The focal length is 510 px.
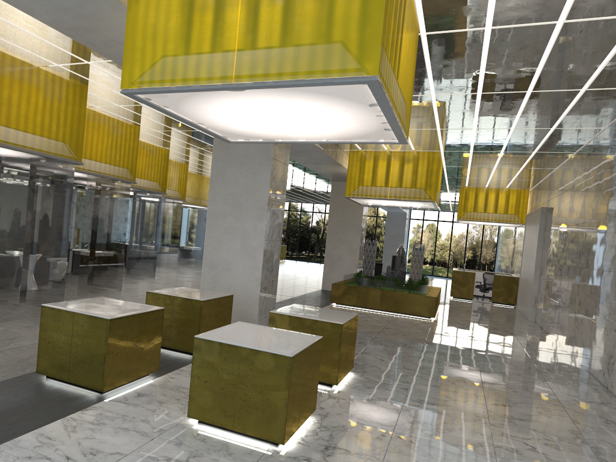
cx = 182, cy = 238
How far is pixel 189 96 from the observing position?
21.0ft

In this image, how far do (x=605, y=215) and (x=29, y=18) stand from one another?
1327 cm

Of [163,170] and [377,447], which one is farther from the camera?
[163,170]

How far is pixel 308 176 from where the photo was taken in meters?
28.7

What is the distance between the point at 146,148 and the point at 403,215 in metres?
30.8

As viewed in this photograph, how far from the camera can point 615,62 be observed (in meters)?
8.55

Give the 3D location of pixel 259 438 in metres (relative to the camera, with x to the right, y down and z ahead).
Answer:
(0.90, 2.38, 6.12)

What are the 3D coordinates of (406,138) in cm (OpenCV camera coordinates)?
(342, -153, 784)

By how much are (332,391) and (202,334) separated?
3231 millimetres

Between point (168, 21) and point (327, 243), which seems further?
point (327, 243)

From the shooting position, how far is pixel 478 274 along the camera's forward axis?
2937cm

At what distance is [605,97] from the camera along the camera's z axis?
1035 centimetres

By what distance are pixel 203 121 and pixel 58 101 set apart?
580 cm

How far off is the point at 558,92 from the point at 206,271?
8430 mm

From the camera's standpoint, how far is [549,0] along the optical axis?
670cm

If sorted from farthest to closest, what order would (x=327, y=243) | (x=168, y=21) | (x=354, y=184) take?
(x=327, y=243), (x=354, y=184), (x=168, y=21)

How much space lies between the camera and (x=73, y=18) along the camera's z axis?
740 cm

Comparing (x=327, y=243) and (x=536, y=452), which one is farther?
(x=327, y=243)

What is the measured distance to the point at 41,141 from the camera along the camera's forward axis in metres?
12.0

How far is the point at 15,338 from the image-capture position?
400 inches

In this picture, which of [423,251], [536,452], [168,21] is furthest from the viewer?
[423,251]

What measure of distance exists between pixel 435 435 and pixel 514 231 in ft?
98.7

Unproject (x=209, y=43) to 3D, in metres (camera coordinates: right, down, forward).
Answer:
(0.30, -2.24, 5.87)
